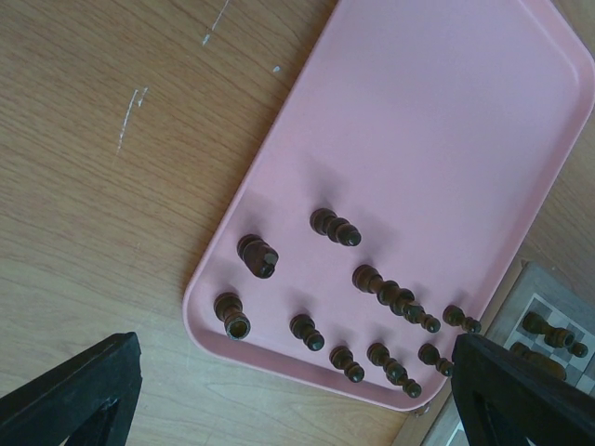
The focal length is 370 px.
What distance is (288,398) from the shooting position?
9.95 inches

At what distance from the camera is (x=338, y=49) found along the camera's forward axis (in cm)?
21.1

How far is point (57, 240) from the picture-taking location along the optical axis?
0.181 metres

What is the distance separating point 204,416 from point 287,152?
0.175m

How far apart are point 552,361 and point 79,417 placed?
31.4 centimetres

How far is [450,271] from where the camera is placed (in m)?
0.280

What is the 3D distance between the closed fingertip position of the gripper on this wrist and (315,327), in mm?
155

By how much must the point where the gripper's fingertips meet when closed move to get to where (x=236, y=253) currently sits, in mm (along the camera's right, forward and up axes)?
(-35, 119, 18)

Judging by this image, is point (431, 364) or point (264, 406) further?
point (431, 364)

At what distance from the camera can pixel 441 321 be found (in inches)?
11.33

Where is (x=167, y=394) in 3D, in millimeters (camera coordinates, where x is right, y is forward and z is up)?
(-77, 219, -103)

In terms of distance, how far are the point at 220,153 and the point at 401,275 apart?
15.3cm

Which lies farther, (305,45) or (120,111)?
(305,45)

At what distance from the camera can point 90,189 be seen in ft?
0.596

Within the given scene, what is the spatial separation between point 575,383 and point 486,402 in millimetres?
358

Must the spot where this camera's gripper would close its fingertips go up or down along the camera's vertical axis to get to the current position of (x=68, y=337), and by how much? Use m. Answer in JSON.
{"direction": "down", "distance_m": 0.026}

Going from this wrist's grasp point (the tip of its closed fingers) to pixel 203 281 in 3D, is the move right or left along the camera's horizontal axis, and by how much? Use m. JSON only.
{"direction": "left", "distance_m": 0.053}

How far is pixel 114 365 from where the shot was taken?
8.2 centimetres

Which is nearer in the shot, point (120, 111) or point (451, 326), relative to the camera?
point (120, 111)

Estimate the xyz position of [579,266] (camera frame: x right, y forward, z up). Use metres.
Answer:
(0.273, 0.343, -0.040)

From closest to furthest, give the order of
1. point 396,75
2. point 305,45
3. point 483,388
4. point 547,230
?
point 483,388
point 305,45
point 396,75
point 547,230

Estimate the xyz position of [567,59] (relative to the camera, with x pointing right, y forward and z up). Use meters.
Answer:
(0.209, 0.276, 0.127)

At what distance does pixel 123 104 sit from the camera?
17.9 cm

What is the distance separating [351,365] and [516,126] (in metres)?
0.216

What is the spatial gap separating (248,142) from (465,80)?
0.522 feet

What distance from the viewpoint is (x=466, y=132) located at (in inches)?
10.16

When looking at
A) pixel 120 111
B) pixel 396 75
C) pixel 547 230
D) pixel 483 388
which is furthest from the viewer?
pixel 547 230
